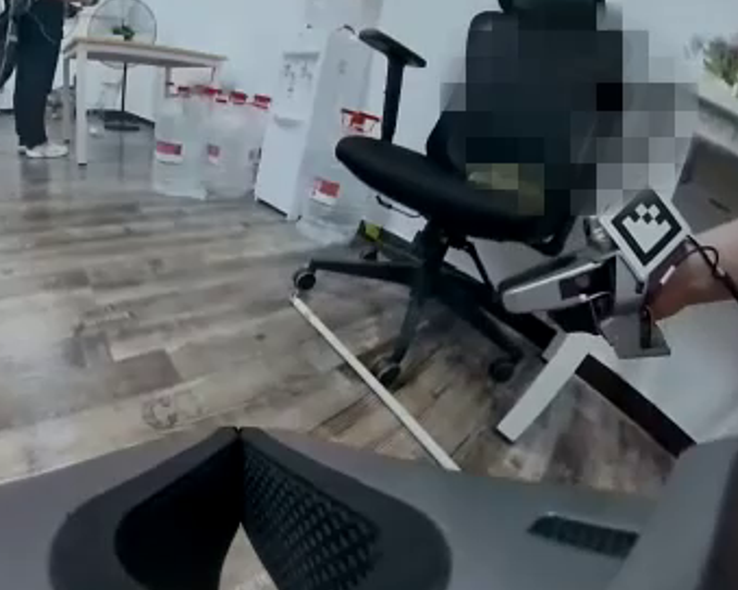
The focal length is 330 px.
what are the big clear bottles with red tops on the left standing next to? they're on the floor next to a white water dispenser.
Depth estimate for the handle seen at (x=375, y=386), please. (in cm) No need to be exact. roughly 77cm
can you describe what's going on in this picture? it's a view from a gripper in an office-like room with a wood-look floor and a black rolling chair. in the background there are big clear water bottles, a table, a fan and someone standing in dark pants. on the right, a hand is near a device with a black and white square marker on it.
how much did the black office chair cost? i can't tell its price from a photo.
